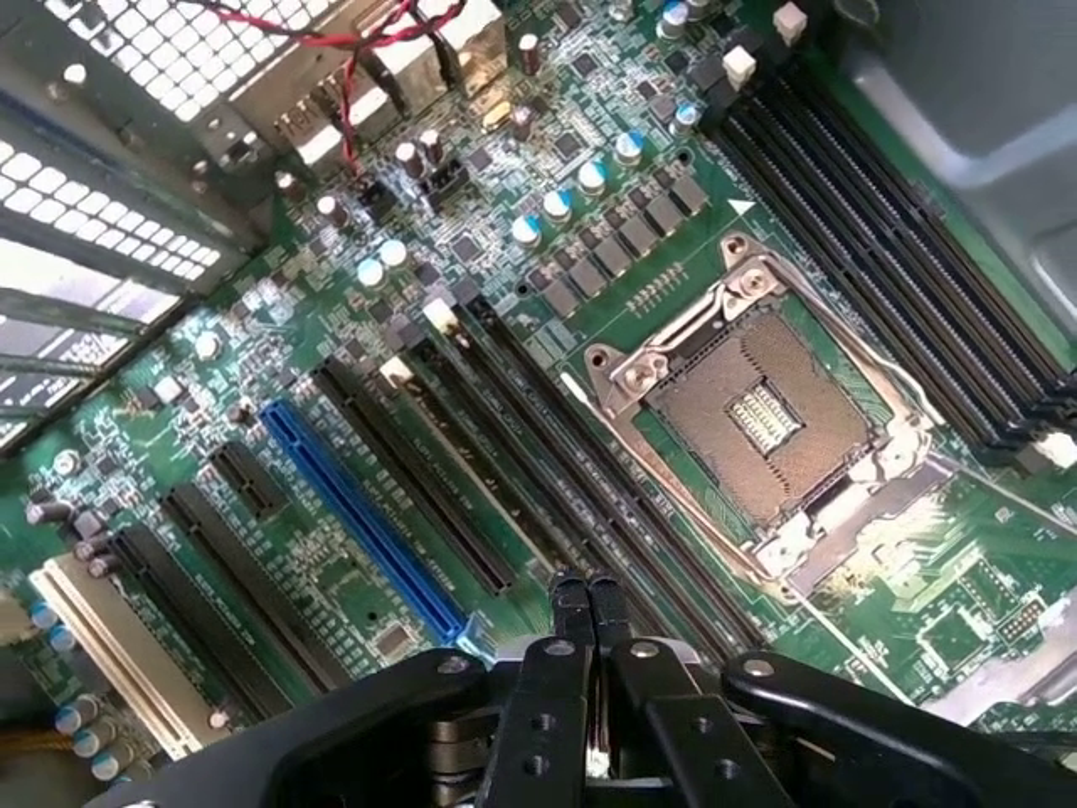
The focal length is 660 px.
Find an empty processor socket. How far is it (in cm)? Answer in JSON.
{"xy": [766, 413], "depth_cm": 20.9}
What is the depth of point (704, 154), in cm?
21.1
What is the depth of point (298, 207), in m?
0.21
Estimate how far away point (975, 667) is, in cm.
20.7
